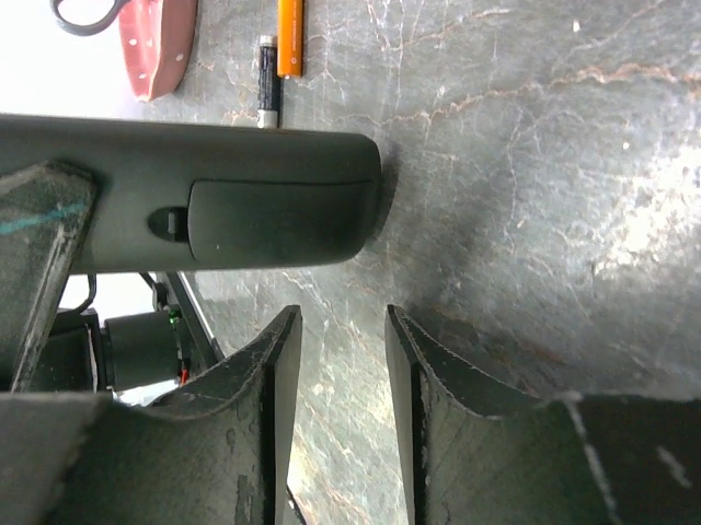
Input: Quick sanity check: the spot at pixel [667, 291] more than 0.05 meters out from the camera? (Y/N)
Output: Y.
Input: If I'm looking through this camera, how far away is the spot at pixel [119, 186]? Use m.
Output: Around 0.110 meters.
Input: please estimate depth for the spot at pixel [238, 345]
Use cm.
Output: Around 29.3 centimeters.
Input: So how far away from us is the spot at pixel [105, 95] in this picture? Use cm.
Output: Around 50.2 centimeters.
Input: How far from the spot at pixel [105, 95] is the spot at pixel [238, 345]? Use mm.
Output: Around 393 millimeters.
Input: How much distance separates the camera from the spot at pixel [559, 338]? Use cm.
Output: Around 10.4 centimeters.
